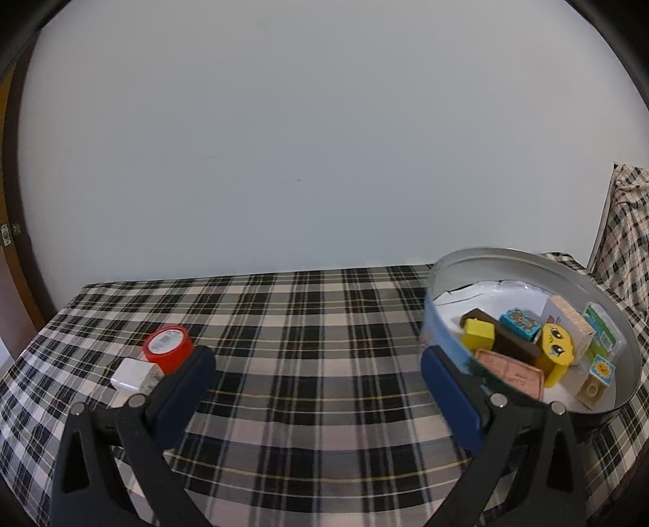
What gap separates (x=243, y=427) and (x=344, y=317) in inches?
6.34

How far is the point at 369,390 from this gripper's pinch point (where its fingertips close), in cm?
8.7

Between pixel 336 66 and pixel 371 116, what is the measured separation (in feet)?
0.296

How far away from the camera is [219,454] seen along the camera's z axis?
133mm

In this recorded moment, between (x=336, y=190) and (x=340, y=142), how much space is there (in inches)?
2.73

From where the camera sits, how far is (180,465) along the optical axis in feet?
0.391

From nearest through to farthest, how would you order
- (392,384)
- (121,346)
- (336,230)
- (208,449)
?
1. (208,449)
2. (392,384)
3. (121,346)
4. (336,230)

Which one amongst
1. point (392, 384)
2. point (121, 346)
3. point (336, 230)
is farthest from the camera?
point (336, 230)

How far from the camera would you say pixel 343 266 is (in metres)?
0.383

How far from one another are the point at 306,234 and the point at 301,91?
20.9 centimetres

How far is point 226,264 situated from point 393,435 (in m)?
0.335

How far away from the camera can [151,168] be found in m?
0.304

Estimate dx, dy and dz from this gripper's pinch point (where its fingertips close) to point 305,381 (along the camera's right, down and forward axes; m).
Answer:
(-0.012, 0.052, 0.067)

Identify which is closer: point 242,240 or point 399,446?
point 399,446

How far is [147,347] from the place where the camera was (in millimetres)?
198

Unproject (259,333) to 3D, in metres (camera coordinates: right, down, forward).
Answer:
(-0.064, 0.058, 0.258)

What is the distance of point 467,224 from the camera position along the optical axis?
0.354 metres

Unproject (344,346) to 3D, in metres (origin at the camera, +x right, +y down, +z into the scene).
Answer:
(0.025, 0.066, 0.234)

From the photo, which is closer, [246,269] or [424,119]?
[424,119]

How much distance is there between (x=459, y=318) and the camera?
9.37 inches

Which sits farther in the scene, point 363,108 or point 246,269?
point 246,269

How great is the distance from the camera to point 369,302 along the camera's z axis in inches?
11.78

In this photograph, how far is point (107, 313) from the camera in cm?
29.3

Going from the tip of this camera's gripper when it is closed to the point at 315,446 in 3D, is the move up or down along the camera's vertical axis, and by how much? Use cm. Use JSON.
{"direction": "down", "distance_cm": 8.0}

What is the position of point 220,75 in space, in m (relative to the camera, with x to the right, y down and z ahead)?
(-0.140, -0.288, 0.246)

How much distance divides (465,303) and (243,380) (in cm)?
25.1

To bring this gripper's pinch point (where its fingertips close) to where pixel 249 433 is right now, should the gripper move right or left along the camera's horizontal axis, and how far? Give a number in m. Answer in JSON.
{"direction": "left", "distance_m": 0.051}
